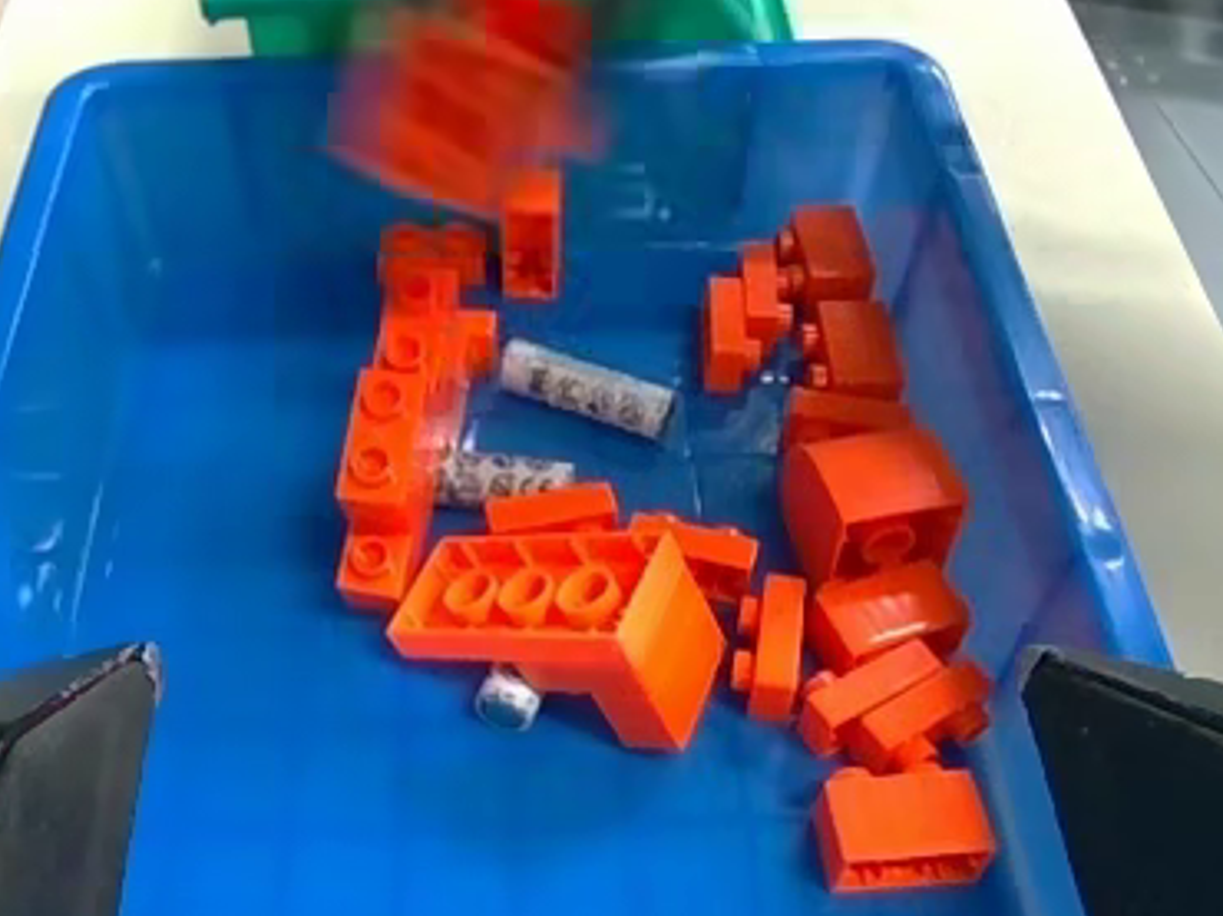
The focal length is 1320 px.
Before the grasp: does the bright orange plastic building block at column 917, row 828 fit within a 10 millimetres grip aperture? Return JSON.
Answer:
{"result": false}
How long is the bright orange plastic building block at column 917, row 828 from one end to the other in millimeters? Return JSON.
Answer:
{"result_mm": 32}
